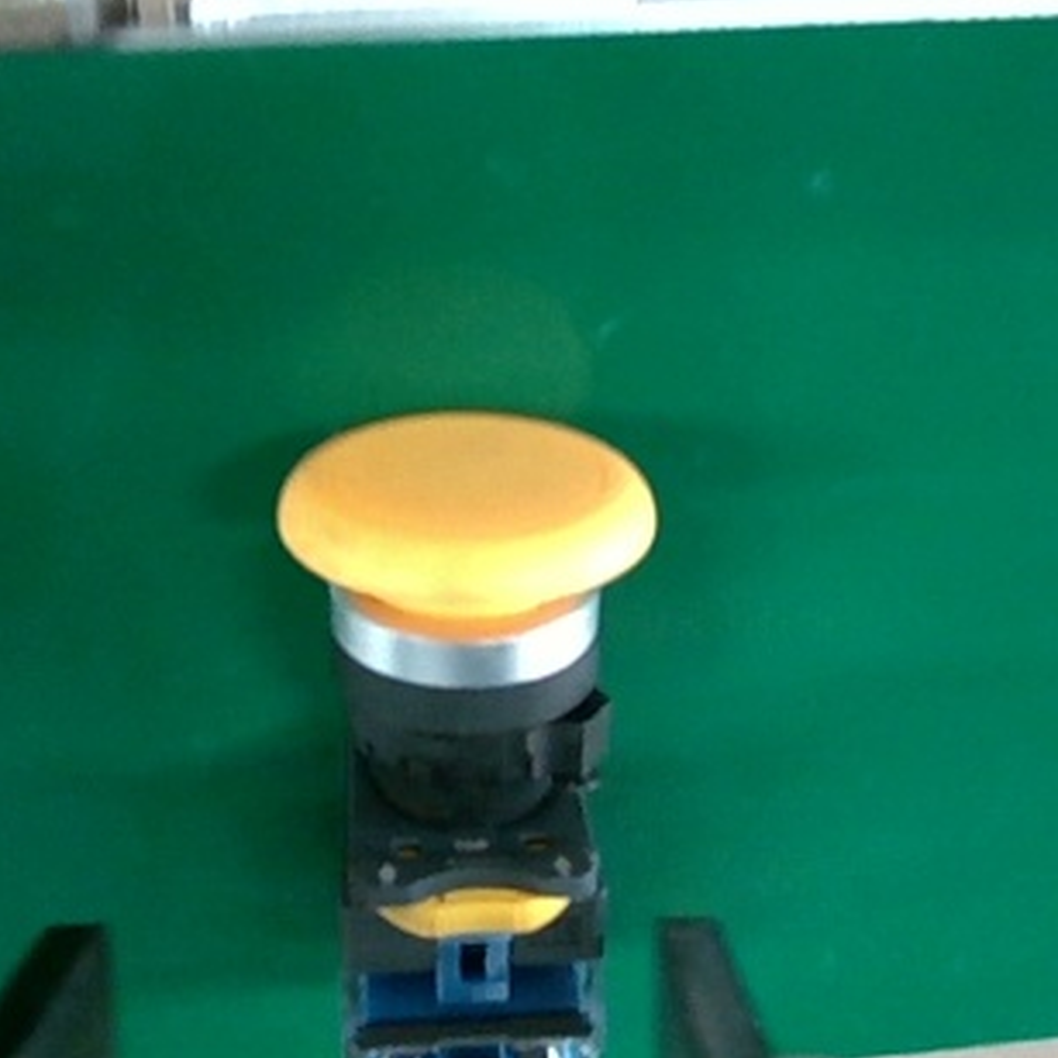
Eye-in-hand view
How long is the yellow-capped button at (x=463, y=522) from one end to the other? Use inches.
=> 1.6
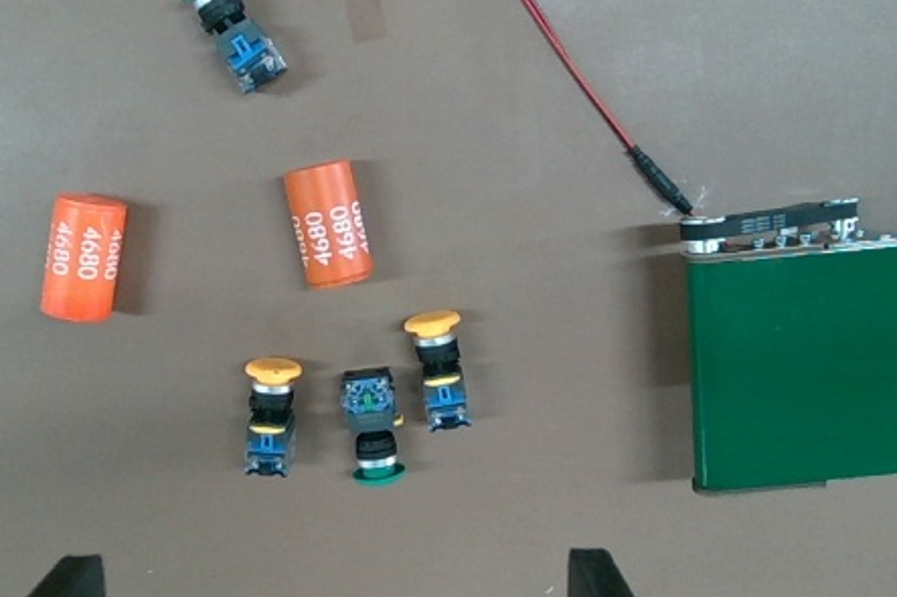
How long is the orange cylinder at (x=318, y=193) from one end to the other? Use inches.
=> 3.0
